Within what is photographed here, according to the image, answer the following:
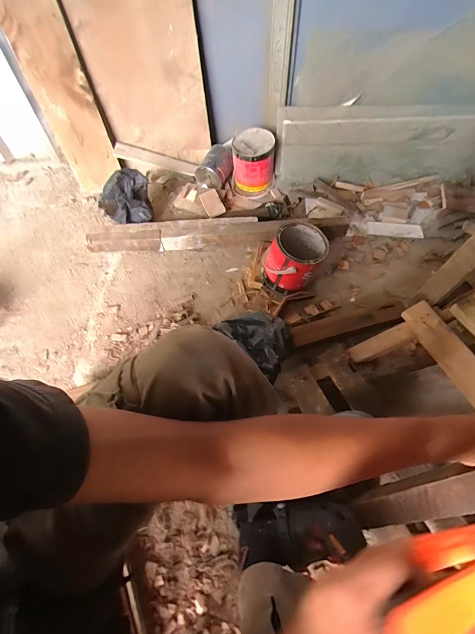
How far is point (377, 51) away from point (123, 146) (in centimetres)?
93.6

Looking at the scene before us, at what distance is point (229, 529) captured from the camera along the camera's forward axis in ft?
2.261

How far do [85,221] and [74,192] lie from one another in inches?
6.17

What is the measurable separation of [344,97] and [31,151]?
1313 millimetres

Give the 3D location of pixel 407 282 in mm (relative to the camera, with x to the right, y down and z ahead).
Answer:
(519, -105, 979)

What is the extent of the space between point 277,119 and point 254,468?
1215 mm

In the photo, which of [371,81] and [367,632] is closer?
[367,632]

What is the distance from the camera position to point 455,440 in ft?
1.023

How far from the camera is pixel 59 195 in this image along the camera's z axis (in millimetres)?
1293

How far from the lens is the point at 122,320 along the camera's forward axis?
0.963m

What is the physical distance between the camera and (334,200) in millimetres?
1151

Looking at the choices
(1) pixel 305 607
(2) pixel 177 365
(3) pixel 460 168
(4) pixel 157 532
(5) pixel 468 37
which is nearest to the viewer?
(1) pixel 305 607

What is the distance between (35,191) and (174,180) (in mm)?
614

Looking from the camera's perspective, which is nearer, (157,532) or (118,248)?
(157,532)

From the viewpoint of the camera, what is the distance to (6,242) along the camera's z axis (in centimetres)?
122.9

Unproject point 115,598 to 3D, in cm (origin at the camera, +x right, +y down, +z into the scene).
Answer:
(-16.7, 38.5, 43.8)

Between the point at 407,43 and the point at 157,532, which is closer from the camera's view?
the point at 157,532

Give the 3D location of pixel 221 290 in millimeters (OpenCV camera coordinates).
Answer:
(-50, -84, 1002)

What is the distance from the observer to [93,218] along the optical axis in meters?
1.236

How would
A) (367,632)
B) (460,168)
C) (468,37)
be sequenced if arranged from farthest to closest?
(460,168)
(468,37)
(367,632)

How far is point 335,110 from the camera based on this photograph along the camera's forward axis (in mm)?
1125

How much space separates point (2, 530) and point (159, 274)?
2.596ft

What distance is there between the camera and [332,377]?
723 mm
